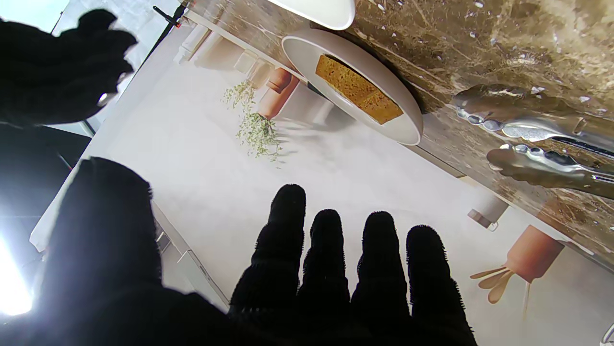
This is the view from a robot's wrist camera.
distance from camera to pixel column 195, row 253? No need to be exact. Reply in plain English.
819 mm from the camera.
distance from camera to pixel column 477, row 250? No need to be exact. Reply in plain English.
560 mm from the camera.
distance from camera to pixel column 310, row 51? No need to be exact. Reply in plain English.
377 mm from the camera.
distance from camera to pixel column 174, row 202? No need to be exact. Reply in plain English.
882 mm from the camera.
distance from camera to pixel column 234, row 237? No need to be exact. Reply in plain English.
782 mm from the camera.
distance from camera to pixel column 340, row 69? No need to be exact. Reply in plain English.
346 mm from the camera.
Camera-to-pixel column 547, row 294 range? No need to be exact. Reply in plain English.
It's roughly 489 mm from the lens.
